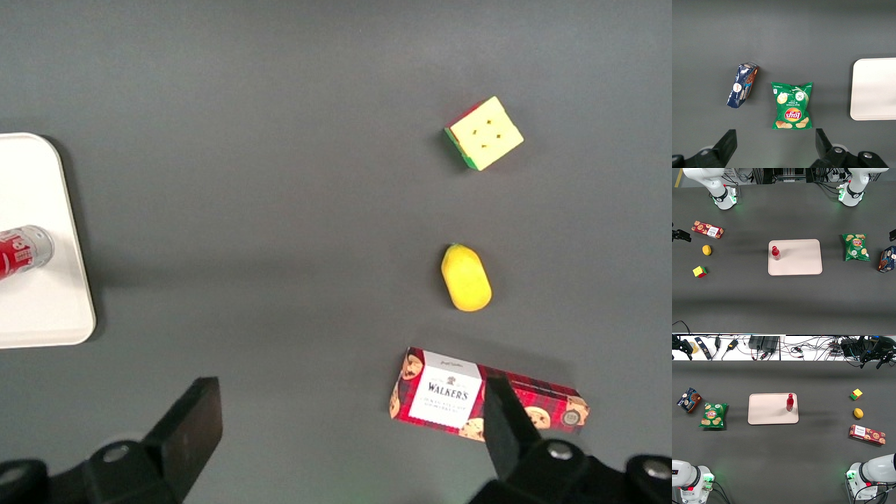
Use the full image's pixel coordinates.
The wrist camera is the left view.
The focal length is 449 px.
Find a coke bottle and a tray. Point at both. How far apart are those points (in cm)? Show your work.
Coke bottle: pixel (23, 253), depth ≈ 50.7 cm
Tray: pixel (44, 301), depth ≈ 56.5 cm
Difference across the image ≈ 6.7 cm
Depth difference = 56.5 − 50.7 = 5.8 cm
Total distance = √(difference across the image² + depth difference²) = √(6.7² + 5.8²) = 8.9 cm
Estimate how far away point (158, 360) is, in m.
0.585
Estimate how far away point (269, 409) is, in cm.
60.0
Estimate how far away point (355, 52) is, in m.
0.498
